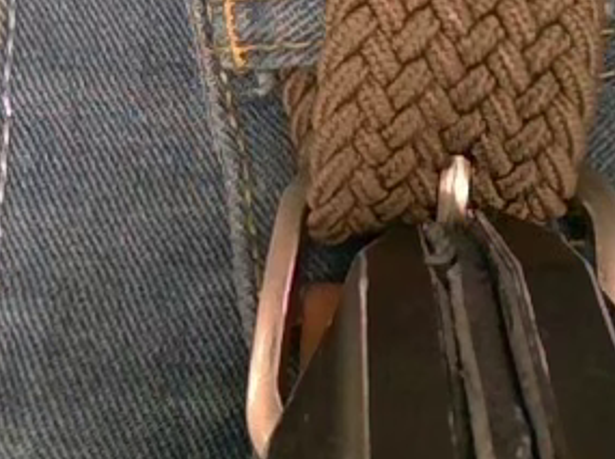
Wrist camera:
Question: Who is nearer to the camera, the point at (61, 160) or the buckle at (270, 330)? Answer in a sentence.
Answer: Of the point at (61, 160) and the buckle at (270, 330), the lower depth value goes to the buckle at (270, 330).

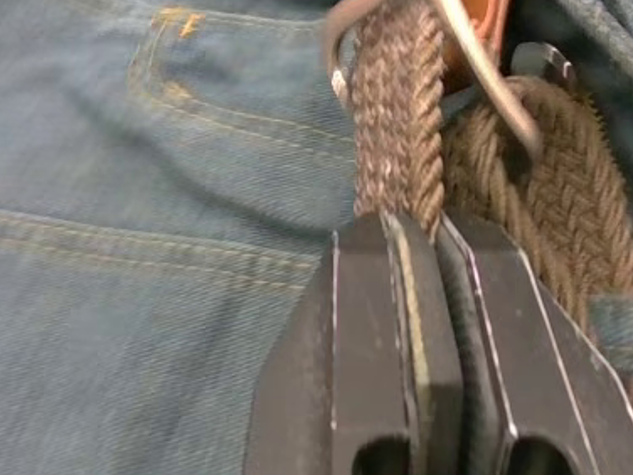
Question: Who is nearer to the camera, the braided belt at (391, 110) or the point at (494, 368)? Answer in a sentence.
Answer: Of the braided belt at (391, 110) and the point at (494, 368), the lower depth value goes to the point at (494, 368).

